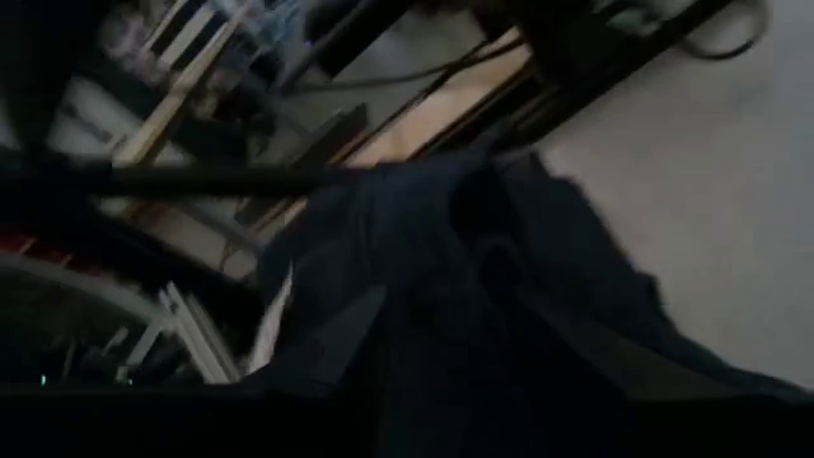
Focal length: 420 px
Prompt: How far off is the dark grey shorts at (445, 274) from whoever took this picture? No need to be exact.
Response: Estimated at 5 in.

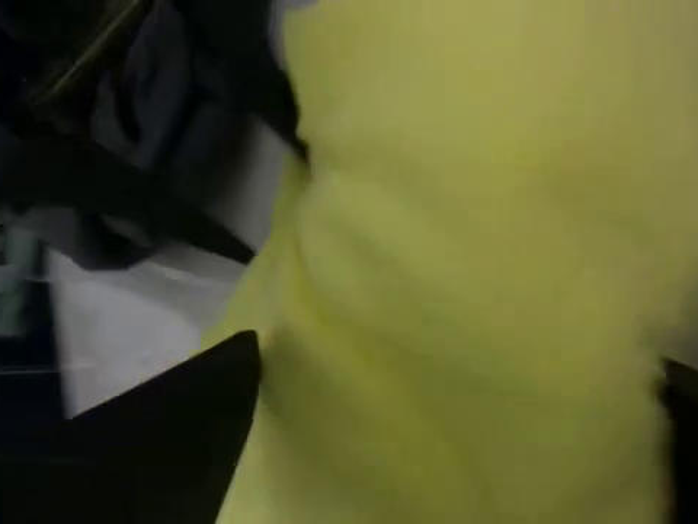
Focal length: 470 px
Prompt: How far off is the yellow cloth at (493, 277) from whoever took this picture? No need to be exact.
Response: Estimated at 4 in.

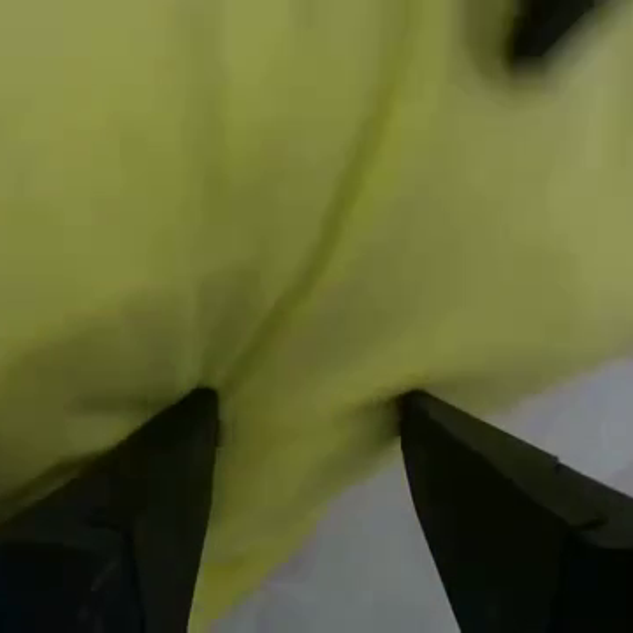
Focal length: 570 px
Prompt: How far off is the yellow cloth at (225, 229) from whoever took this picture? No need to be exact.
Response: Estimated at 4 in.

